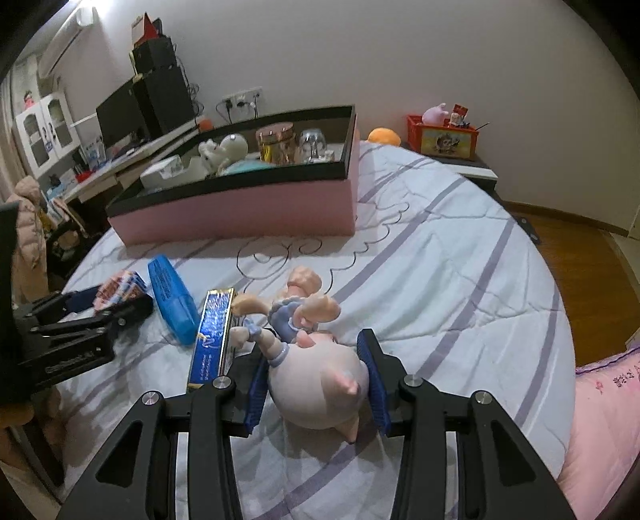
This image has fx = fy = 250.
> Is the spot at pixel (323, 215) nearer the camera than the spot at pixel (287, 128), or is it the reverse? Tell me briefly.
Closer: the spot at pixel (323, 215)
> The spot at pixel (186, 104) to the spot at pixel (287, 128), how far in meters? Tell me briefly.
Roughly 1.227 metres in a straight line.
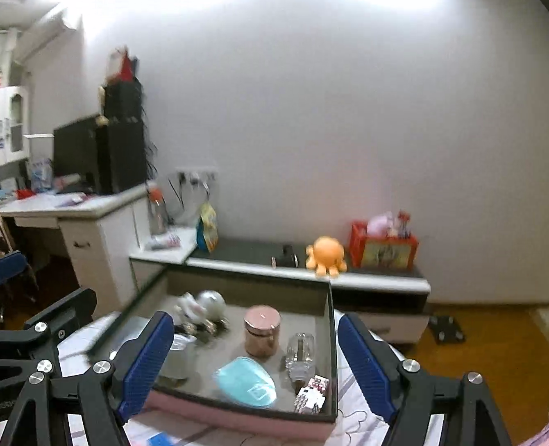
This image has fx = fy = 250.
> The spot at pixel (211, 55) to the spot at pixel (464, 293), how far in meters? Tell me briefly.
Roughly 2.157 metres in a straight line.
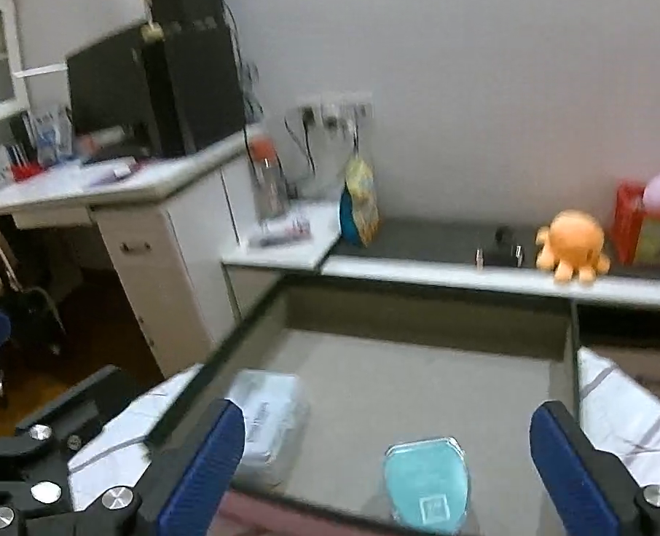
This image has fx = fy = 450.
> The spot at pixel (150, 33) to the spot at pixel (502, 199), how far in meters? Tell me briefly.
Roughly 1.114 metres in a straight line.
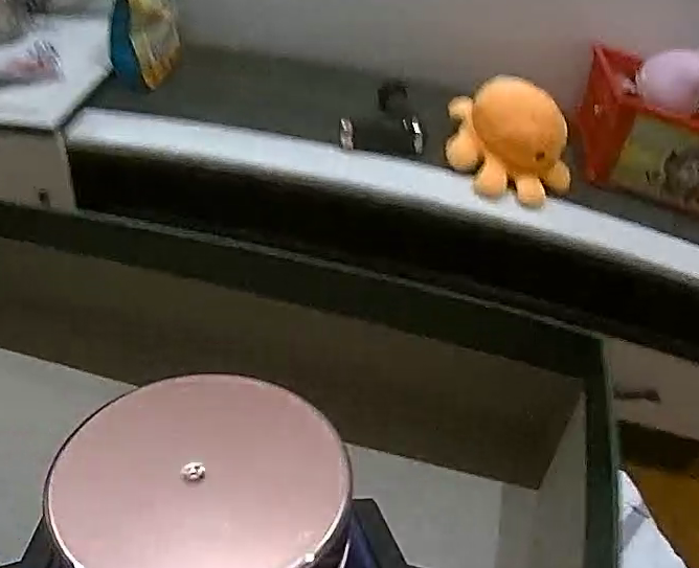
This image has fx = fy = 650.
> The spot at pixel (144, 298) to the spot at pixel (556, 7), how far in meters? Tell me briefly.
Roughly 1.004 metres in a straight line.
